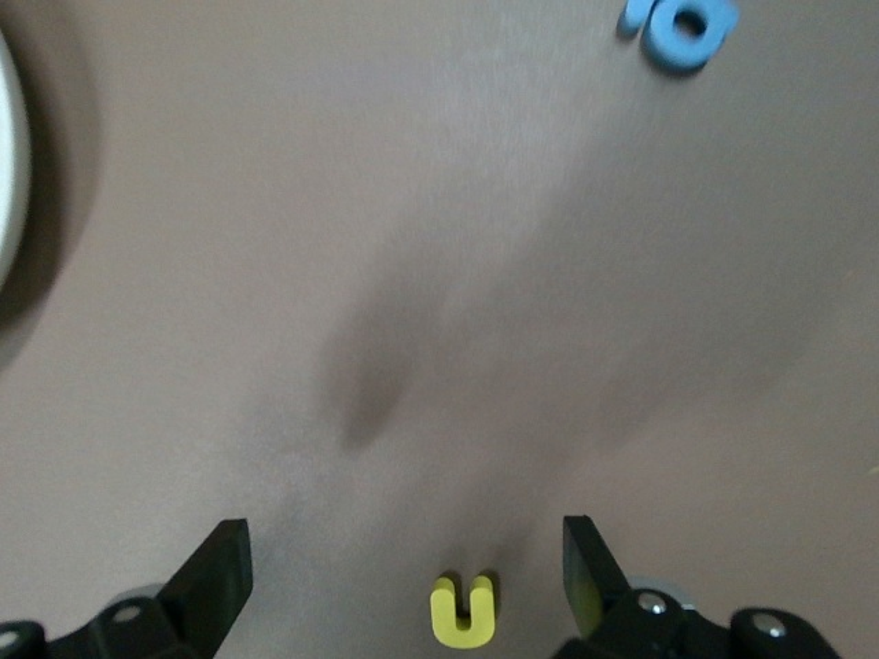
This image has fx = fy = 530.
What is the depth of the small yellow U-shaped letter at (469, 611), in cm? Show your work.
Physical span ≈ 2.3 cm
Opposite edges: (432, 613), (495, 611)
Apparent span = √((495 − 432)² + (613 − 611)²) = 63 px
Depth = focal length × physical span ÷ apparent span = 530 × 2.3 ÷ 63 = 19.3 cm
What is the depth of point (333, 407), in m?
0.196
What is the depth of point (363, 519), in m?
0.200
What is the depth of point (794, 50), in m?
0.175
